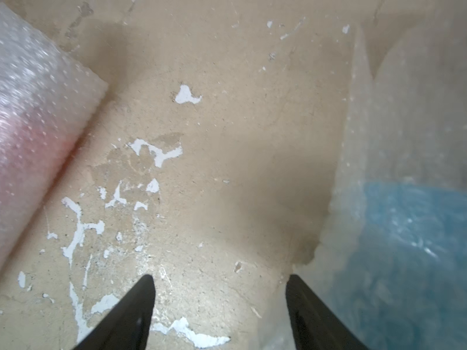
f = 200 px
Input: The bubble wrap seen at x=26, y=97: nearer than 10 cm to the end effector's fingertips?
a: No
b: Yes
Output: a: No
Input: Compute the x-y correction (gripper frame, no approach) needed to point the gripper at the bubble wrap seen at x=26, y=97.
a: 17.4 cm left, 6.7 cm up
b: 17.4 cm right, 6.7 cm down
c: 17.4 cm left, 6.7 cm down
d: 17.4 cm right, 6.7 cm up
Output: a: 17.4 cm left, 6.7 cm up
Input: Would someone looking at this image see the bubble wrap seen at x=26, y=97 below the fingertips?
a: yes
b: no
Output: b: no
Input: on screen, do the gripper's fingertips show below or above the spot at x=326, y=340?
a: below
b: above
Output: b: above
